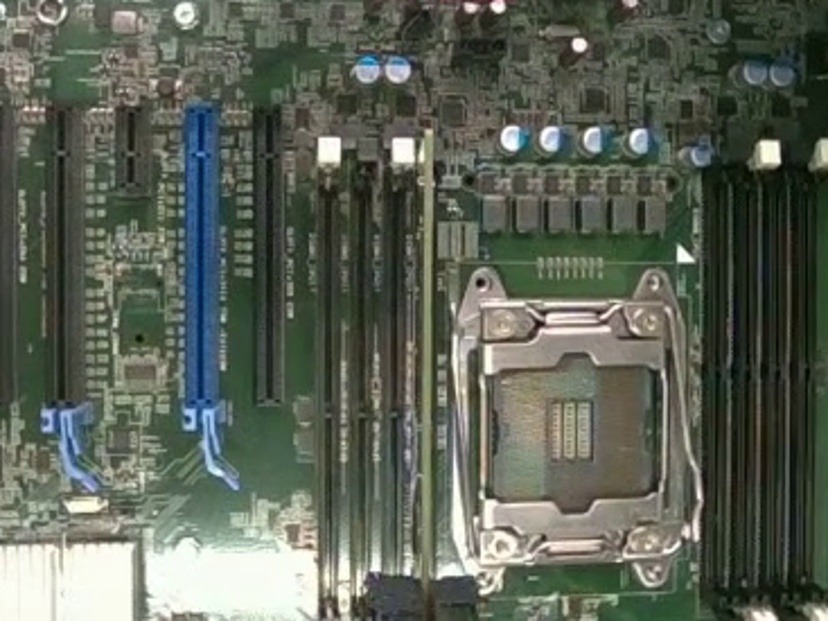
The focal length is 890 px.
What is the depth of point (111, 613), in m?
0.266
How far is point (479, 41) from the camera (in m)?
0.279
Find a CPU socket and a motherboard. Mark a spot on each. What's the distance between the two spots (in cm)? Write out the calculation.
CPU socket: pixel (576, 468), depth ~ 28.2 cm
Motherboard: pixel (256, 296), depth ~ 27.3 cm
Gap across the image ~ 11.4 cm
Depth gap = 28.2 - 27.3 = 0.9 cm
Total distance = sqrt(gap across the image**2 + depth gap**2) = sqrt(11.4**2 + 0.9**2) = 11.4 cm
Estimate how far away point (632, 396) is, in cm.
28.4
